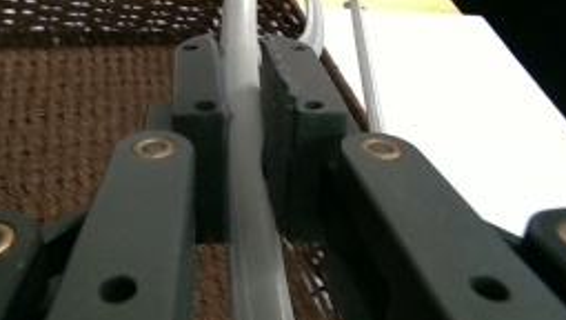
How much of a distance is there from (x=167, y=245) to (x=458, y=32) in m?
0.749

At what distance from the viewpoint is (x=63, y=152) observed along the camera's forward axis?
325mm

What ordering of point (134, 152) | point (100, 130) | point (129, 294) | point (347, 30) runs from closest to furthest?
point (129, 294), point (134, 152), point (100, 130), point (347, 30)

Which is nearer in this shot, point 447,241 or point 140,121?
point 447,241

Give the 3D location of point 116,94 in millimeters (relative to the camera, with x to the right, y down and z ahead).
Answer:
(-135, -53, 373)

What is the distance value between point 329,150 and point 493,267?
0.036m

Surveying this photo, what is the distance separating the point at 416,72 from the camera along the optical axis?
0.606m

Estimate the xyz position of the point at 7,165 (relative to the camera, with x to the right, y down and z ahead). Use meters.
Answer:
(-0.182, 0.005, 0.298)

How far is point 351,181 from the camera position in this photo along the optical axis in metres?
0.079

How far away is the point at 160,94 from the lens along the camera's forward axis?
39.2 cm

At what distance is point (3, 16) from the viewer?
0.337 meters

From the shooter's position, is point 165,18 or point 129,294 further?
point 165,18

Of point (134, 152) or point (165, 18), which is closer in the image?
point (134, 152)

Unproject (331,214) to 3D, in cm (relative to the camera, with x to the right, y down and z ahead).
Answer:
(0.8, 1.0, 9.0)

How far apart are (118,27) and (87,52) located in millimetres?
35

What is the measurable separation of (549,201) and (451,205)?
0.588 m

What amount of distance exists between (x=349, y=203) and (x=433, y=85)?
0.564 metres

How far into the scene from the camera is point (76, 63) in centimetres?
37.1

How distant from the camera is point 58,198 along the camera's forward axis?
306mm

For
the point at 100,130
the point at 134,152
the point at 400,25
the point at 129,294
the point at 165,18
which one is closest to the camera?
the point at 129,294

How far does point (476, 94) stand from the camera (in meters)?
0.649

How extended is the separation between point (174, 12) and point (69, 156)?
6.48 inches

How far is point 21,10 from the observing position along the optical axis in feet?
1.116
